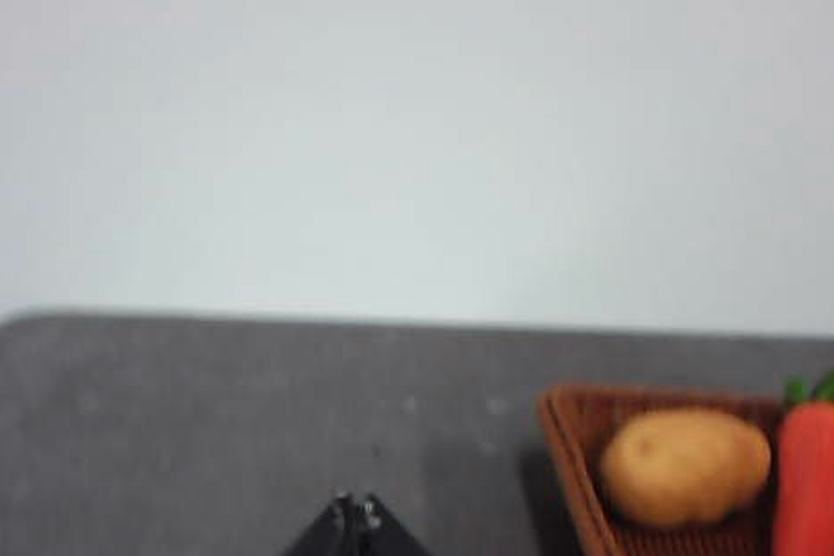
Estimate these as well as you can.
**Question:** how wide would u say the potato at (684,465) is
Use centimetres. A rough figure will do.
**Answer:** 6

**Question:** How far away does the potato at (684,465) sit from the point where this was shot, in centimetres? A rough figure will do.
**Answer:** 42

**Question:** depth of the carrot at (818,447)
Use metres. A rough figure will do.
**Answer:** 0.43

